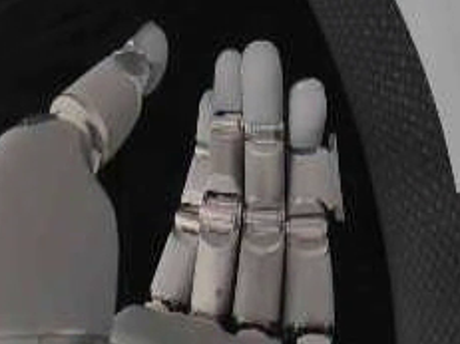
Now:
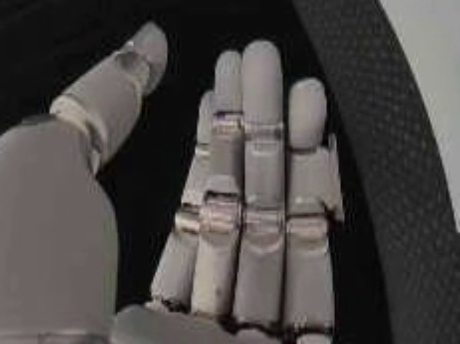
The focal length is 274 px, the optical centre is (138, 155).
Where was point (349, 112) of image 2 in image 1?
[351, 81]
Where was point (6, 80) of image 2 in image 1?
[11, 58]
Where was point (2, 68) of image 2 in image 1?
[7, 47]
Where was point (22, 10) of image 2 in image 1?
out of view
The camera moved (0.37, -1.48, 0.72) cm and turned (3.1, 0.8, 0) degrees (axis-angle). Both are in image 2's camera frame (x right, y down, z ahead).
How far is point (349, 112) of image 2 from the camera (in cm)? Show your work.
Match in image 1: (351, 81)
Lens distortion: too large to triangulate
Depth ≈ 23.4 cm
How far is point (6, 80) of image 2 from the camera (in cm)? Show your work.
Match in image 1: (11, 58)
Lens distortion: too large to triangulate
Depth ≈ 93.1 cm
